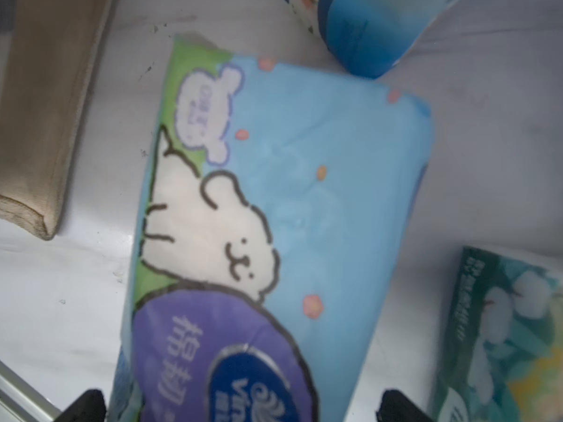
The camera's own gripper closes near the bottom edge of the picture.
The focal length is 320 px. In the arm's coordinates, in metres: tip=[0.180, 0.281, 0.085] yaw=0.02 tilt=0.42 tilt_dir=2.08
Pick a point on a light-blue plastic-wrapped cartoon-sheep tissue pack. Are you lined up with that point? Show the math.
Light-blue plastic-wrapped cartoon-sheep tissue pack: at (287, 181)
Spot straight below the gripper: (242, 411)
Gap right in the picture ≈ 0.014 m
Gap up in the picture ≈ 0.063 m
Picture right, in the arm's axes = (cos(yaw), sin(yaw)) = (cos(0.02), sin(0.02)) = (1.000, 0.020)
Picture up, in the arm's axes = (-sin(yaw), cos(yaw)) = (-0.020, 1.000)
Move = gap right × picture right + gap up × picture up = 0.014 × (1.000, 0.020) + 0.063 × (-0.020, 1.000) = (0.013, 0.063) m
Target = tip + move = (0.180, 0.281) + (0.013, 0.063) = (0.193, 0.344) m
Length of the move = √(0.013² + 0.063²) = 0.064 m
Lined up (within 0.02 m)? 0.064 ≥ 0.02, so no
